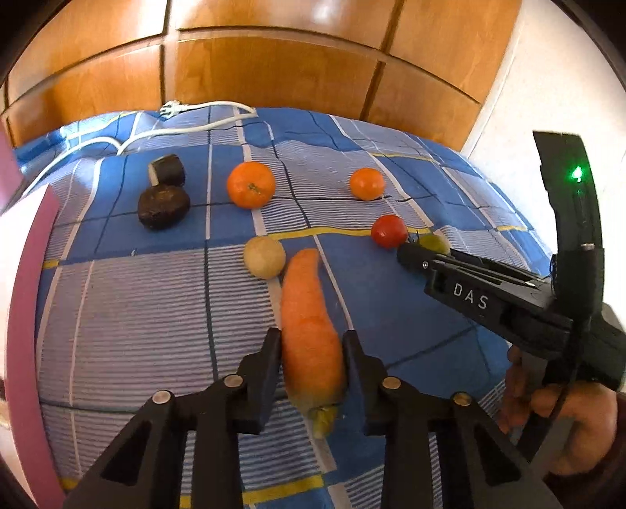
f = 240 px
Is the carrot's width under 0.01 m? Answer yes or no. No
